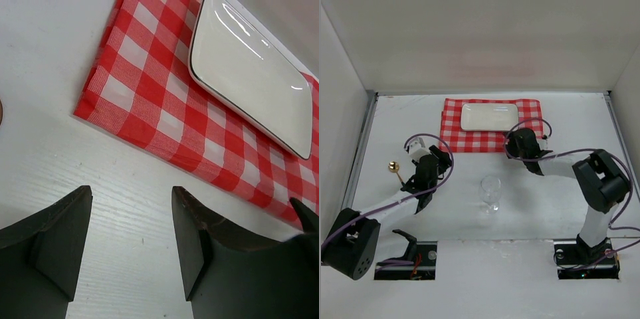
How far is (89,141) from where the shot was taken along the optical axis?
0.772 feet

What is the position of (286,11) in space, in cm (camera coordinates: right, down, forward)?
(22.9, -26.7, 48.1)

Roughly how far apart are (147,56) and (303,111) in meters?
0.291

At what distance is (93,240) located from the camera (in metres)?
0.218

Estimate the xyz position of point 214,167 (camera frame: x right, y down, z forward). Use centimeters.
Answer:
(6.2, 0.9, 29.8)

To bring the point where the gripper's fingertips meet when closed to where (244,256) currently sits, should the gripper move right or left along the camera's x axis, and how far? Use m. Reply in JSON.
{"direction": "right", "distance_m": 0.029}

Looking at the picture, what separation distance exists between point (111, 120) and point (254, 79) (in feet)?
0.860

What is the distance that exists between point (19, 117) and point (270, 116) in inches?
13.47

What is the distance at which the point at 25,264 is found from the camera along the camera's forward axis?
6.4 centimetres

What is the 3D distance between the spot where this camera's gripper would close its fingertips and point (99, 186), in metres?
0.093

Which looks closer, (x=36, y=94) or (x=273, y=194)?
(x=36, y=94)

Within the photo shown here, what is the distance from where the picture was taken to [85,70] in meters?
0.249

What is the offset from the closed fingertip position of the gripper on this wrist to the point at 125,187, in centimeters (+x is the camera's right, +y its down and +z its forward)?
(-1.9, 0.9, 9.8)

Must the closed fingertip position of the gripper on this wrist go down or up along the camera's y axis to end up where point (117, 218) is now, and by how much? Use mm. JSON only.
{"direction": "down", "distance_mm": 35}

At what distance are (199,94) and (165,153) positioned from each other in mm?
99

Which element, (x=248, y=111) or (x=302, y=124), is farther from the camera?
(x=302, y=124)

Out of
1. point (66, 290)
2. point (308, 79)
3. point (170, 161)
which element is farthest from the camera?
point (308, 79)

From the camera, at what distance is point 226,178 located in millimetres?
310

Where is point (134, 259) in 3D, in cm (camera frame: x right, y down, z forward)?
(-2.3, 9.2, 23.7)

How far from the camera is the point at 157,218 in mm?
260

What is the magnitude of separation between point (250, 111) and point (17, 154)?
29.2cm

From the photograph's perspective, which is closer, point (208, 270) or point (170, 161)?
point (208, 270)

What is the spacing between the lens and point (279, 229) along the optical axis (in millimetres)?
375

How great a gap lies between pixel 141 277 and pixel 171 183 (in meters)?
0.099

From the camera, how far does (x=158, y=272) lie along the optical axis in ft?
0.815

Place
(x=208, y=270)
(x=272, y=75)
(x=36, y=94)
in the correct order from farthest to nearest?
(x=272, y=75)
(x=36, y=94)
(x=208, y=270)

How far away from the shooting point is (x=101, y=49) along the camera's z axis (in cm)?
25.1
